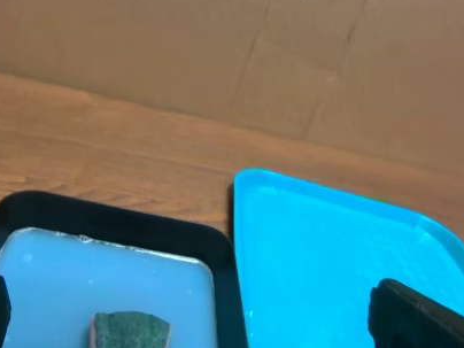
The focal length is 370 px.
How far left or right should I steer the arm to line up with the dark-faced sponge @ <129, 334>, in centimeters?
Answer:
3.8 centimeters left
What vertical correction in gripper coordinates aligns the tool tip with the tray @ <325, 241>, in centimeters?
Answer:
18.8 centimeters down
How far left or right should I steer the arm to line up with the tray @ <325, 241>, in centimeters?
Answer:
15.0 centimeters right
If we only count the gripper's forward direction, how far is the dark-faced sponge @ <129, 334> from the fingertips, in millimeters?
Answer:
approx. 91 millimeters
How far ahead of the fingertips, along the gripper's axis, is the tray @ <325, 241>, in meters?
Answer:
approx. 0.265 meters
